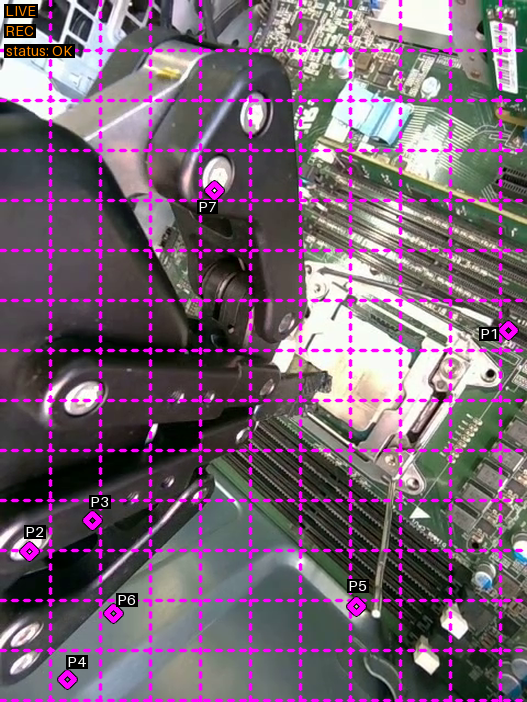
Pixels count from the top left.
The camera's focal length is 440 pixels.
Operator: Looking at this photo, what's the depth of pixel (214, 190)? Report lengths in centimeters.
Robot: 7.1 centimetres
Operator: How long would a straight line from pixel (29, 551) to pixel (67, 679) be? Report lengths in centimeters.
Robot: 8.5 centimetres
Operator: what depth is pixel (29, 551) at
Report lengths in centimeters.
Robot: 6.5 centimetres
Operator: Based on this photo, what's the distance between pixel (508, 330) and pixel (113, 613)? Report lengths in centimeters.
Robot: 17.5 centimetres
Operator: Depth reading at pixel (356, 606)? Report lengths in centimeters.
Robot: 19.9 centimetres
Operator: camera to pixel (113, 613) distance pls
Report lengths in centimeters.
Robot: 14.4 centimetres
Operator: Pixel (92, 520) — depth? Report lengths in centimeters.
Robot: 7.6 centimetres
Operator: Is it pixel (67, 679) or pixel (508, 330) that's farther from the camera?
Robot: Pixel (508, 330)
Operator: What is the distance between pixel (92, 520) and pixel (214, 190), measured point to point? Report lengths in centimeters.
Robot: 6.0 centimetres
